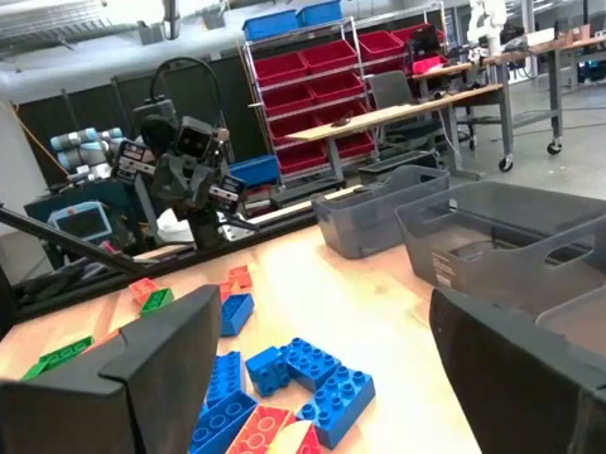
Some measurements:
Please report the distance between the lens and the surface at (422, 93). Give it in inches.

154.1

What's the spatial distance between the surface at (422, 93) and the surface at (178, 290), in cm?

378.2

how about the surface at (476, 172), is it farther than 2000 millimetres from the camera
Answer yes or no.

yes

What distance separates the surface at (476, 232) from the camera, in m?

0.546

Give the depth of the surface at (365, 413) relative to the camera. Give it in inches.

12.7

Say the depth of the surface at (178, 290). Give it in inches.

25.5

